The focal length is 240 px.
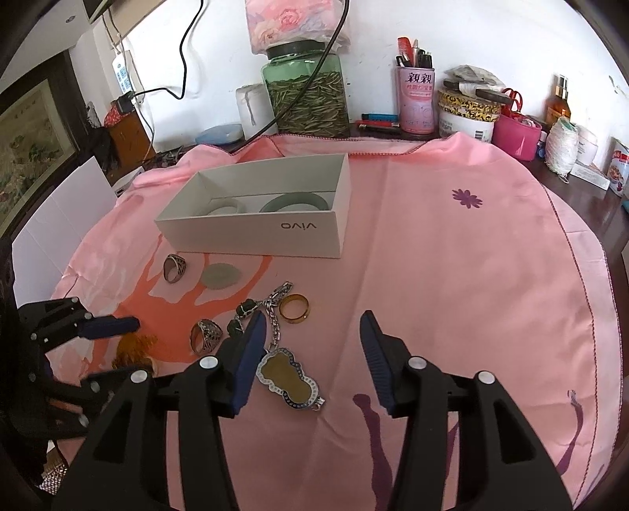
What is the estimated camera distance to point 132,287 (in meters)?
0.214

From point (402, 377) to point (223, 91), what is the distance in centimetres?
59.1

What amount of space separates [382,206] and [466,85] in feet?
0.870

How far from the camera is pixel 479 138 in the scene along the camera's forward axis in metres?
0.269

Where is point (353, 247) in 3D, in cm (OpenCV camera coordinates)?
(3.4, -0.8, 19.5)

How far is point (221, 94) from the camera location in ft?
1.416

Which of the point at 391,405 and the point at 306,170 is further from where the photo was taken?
the point at 306,170

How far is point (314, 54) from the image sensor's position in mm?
238

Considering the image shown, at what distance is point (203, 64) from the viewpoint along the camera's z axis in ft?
1.219

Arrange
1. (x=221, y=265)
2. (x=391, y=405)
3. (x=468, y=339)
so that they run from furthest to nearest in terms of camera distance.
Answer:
(x=221, y=265)
(x=468, y=339)
(x=391, y=405)

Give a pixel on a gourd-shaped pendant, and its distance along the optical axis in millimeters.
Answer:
[288,379], 127 millimeters

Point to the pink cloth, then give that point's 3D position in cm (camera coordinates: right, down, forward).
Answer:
[472,274], at (12.2, 1.3, 15.4)

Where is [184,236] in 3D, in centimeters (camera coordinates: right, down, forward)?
(-12.5, -2.1, 21.3)

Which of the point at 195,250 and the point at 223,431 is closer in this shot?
the point at 223,431

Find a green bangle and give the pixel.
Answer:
(294, 199)

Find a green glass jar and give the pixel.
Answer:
(306, 98)

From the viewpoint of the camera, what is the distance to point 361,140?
309 millimetres

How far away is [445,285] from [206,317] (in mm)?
182

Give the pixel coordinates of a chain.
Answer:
(273, 322)

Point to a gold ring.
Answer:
(295, 309)

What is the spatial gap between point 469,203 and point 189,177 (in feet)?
1.371

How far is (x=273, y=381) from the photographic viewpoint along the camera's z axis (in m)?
0.128

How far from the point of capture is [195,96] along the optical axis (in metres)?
0.443
